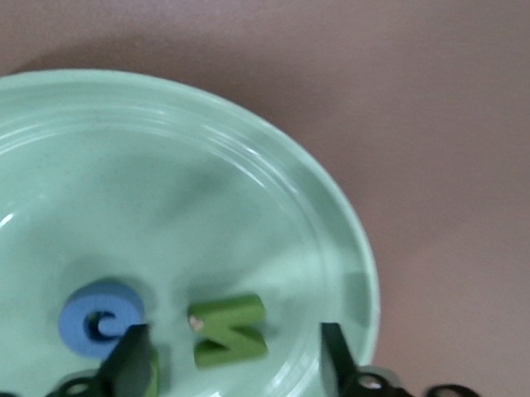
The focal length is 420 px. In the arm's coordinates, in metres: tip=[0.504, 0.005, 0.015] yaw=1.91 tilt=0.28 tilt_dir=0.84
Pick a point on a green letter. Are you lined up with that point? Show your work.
Green letter: at (227, 330)
Spot straight below the gripper: (232, 328)
Gap right in the image ≈ -0.002 m
Gap up in the image ≈ 0.000 m
Image right, in the arm's axes = (cos(yaw), sin(yaw)) = (cos(1.91), sin(1.91)) = (-0.333, 0.943)
Image up, in the arm's axes = (-sin(yaw), cos(yaw)) = (-0.943, -0.333)
Move = gap right × image right + gap up × image up = -0.002 × (-0.333, 0.943) + 0.000 × (-0.943, -0.333) = (0.001, -0.002) m
Goal = tip + move = (0.504, 0.005) + (0.001, -0.002) = (0.505, 0.003) m
Length of the move = √(0.001² + (-0.002)²) = 0.002 m
Lined up (within 0.02 m)? 0.002 < 0.02, so yes
